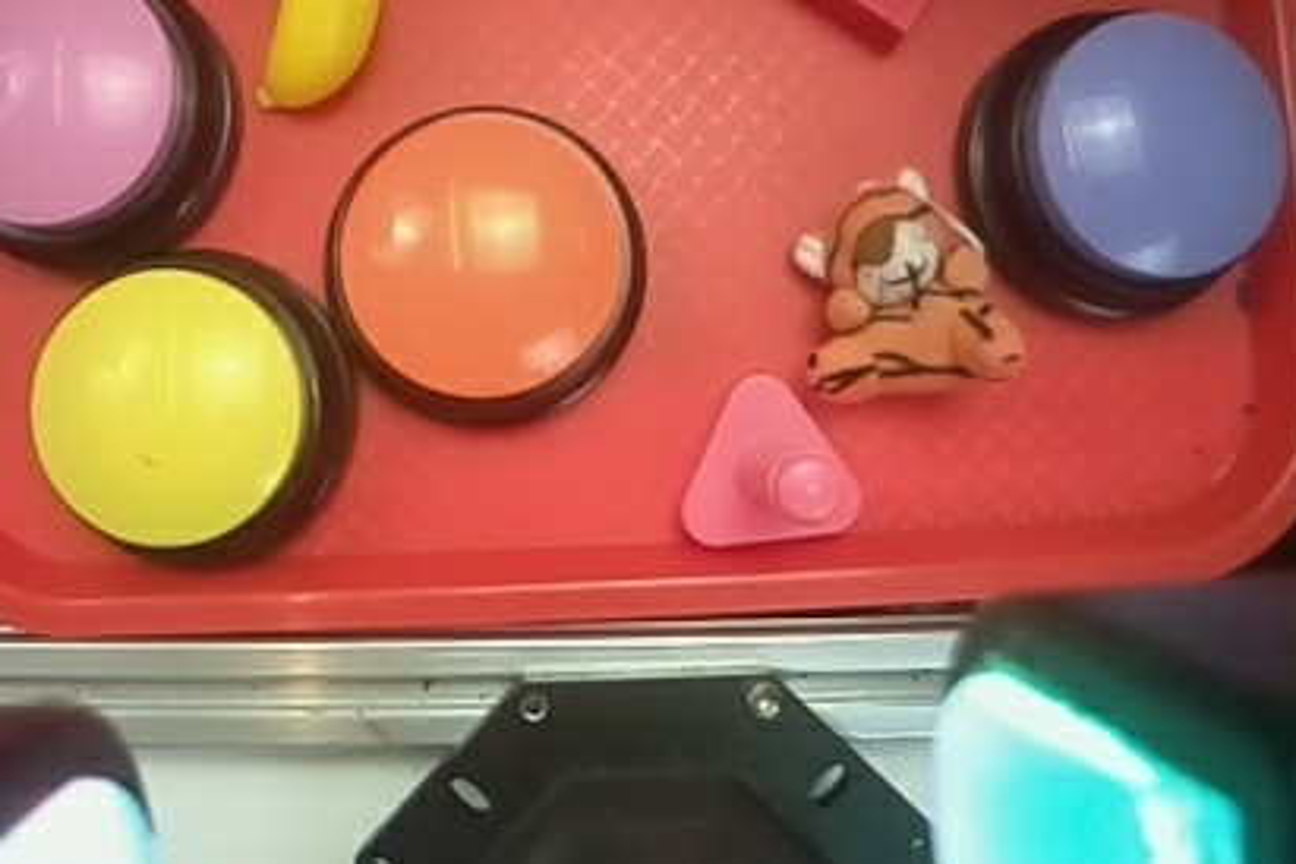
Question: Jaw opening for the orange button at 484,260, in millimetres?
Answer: About 80 mm, judging by the image.

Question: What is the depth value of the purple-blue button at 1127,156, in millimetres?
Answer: Roughly 264 mm.

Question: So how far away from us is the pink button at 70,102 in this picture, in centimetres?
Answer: The pink button at 70,102 sits about 26.0 cm away.

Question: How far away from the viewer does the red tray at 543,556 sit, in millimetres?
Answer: I'd estimate 283 mm.

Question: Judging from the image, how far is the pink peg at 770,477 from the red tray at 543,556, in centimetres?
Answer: Estimated: 6.7 cm.

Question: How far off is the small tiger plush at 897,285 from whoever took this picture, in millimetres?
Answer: The camera is 262 mm from the small tiger plush at 897,285.

